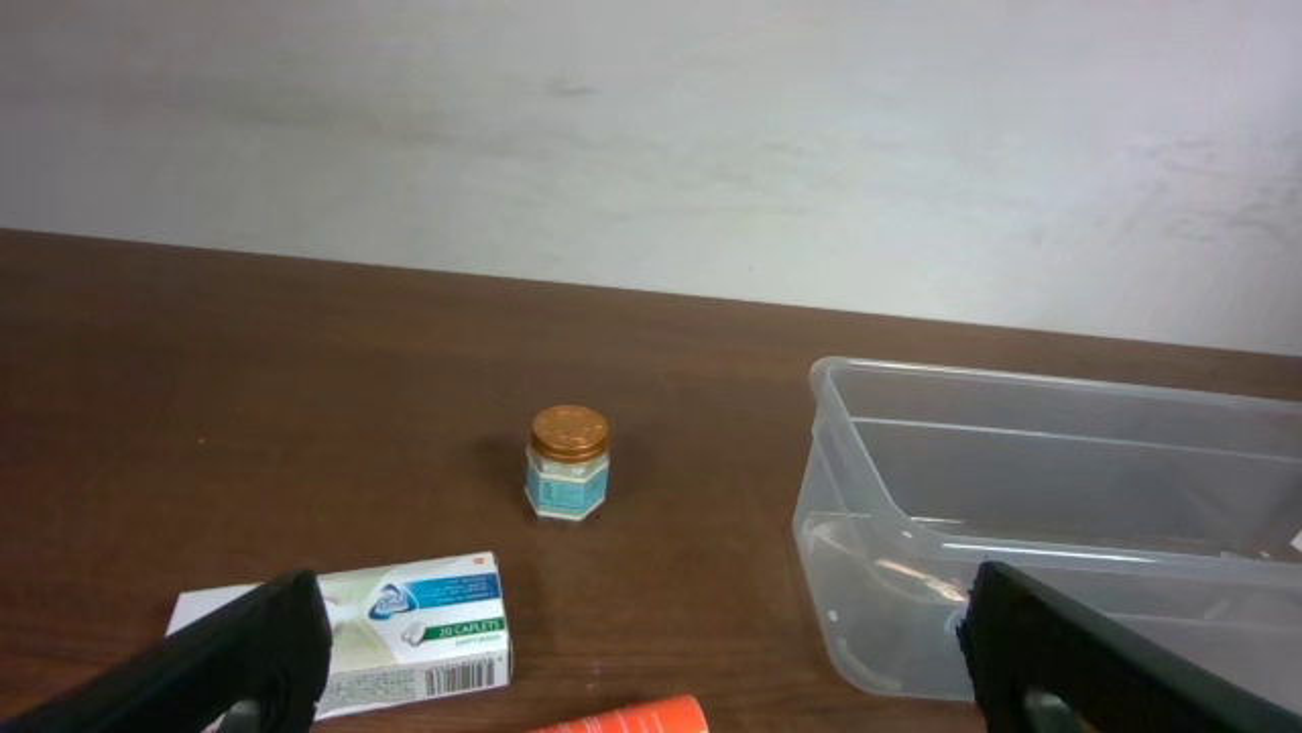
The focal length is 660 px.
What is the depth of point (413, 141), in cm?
56.3
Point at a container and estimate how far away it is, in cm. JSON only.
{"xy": [1119, 487], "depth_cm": 37.3}
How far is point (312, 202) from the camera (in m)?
0.585
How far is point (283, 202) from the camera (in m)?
0.584
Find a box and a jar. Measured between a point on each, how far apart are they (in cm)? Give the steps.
Box: pixel (418, 611), depth ≈ 26.1 cm
Jar: pixel (572, 430), depth ≈ 33.8 cm
Offset across the image ≈ 8.3 cm
Depth offset = 33.8 - 26.1 = 7.7 cm
Distance = sqrt(offset across the image^2 + depth offset^2) = sqrt(8.3^2 + 7.7^2) = 11.3 cm
